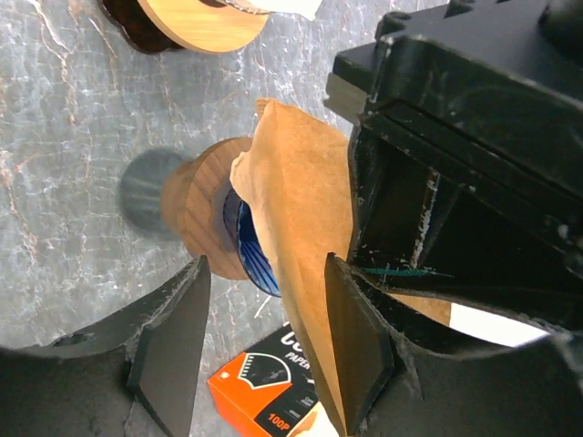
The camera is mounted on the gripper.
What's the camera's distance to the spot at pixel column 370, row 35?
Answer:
around 55.5 centimeters
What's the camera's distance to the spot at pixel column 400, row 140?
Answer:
around 8.5 centimeters
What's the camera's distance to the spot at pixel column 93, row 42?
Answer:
around 31.6 centimeters
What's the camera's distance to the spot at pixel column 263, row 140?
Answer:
around 13.7 centimeters
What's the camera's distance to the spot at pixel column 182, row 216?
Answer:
around 24.4 centimeters
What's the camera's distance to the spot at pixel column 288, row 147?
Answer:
around 14.3 centimeters
